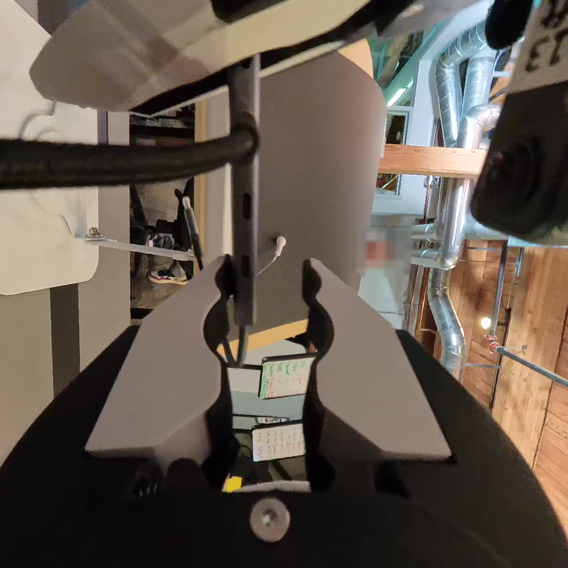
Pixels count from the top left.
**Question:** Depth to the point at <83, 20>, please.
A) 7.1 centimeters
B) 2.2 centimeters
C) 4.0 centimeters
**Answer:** A

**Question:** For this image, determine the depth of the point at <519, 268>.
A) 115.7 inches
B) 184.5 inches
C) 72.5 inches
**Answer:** A

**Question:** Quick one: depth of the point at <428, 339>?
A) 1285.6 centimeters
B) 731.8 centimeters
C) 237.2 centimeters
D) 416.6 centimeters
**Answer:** D

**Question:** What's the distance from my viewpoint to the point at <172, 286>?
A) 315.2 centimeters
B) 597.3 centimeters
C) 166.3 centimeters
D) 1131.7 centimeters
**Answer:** A

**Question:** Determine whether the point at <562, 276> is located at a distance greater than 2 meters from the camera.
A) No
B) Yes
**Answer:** B

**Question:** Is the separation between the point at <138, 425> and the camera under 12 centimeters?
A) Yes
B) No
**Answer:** A

